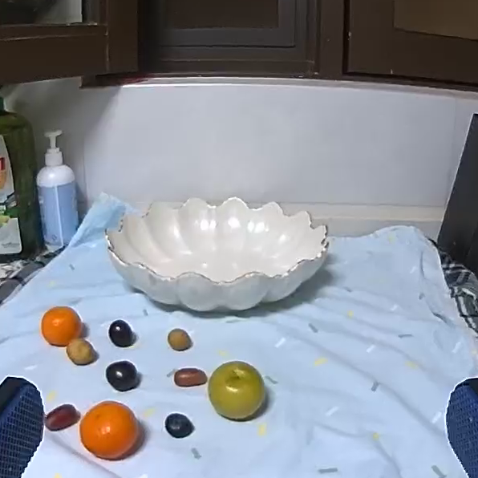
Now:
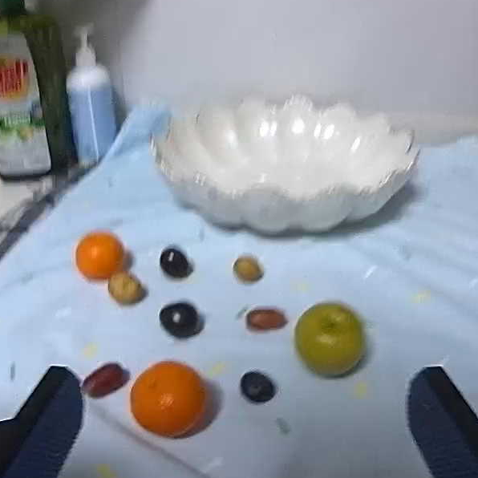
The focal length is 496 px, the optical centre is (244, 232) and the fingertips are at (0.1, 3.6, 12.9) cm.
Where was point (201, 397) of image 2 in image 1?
[133, 429]
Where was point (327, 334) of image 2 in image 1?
[232, 384]
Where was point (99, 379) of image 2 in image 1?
[57, 416]
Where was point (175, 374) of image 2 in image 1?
[114, 411]
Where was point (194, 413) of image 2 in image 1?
[127, 440]
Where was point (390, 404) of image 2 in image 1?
[283, 440]
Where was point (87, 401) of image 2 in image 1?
[47, 432]
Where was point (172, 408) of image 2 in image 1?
[110, 435]
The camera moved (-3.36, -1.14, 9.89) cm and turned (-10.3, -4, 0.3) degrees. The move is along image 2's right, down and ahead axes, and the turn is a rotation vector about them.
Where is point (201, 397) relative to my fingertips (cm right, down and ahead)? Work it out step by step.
Same point in image 1: (133, 429)
Lens distortion: too large to triangulate
Depth by eye ≈ 27.3 cm
Right of the camera ≈ -2.5 cm
Down from the camera ≈ 9.5 cm
From the fingertips = (right, down, depth) - fingertips = (-2.5, 9.5, 27.3) - (0.1, 3.6, 12.9) = (-2.6, 5.9, 14.4) cm
Would the fingertips close on that exact spot? no
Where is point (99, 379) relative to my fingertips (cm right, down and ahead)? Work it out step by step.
Same point in image 1: (57, 416)
Lens distortion: too large to triangulate
Depth by eye ≈ 30.3 cm
Right of the camera ≈ -9.5 cm
Down from the camera ≈ 9.6 cm
From the fingertips = (right, down, depth) - fingertips = (-9.5, 9.6, 30.3) - (0.1, 3.6, 12.9) = (-9.6, 6.0, 17.4) cm
Would the fingertips close on that exact spot? no
